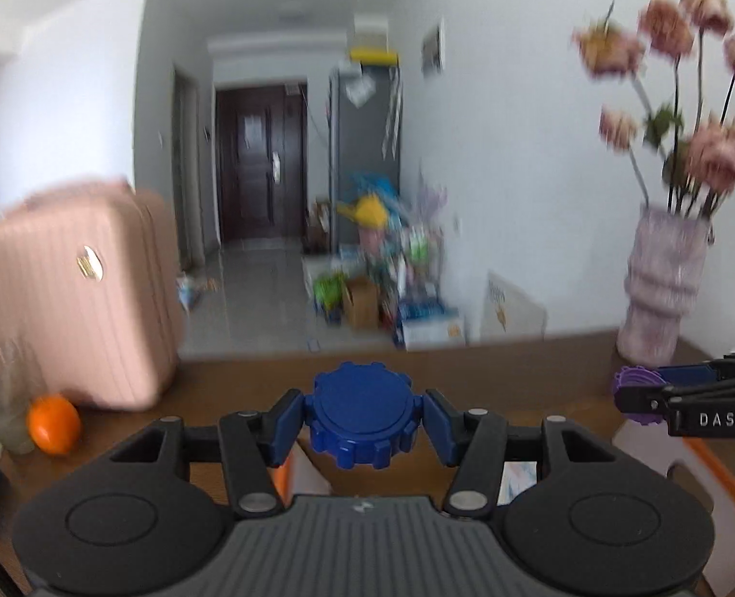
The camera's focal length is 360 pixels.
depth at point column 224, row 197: 164.2 inches.
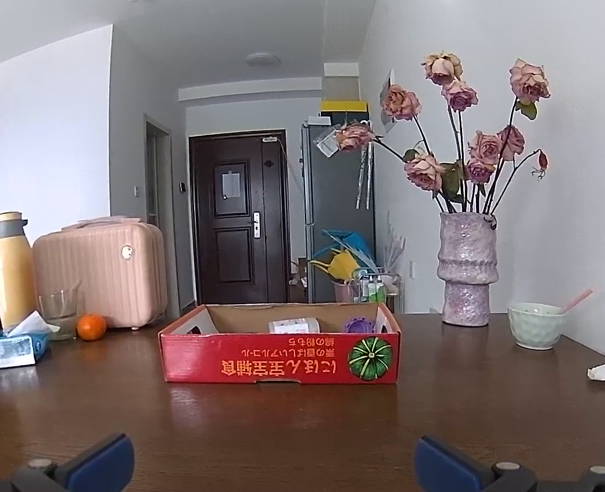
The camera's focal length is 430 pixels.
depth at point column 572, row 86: 28.0 inches.
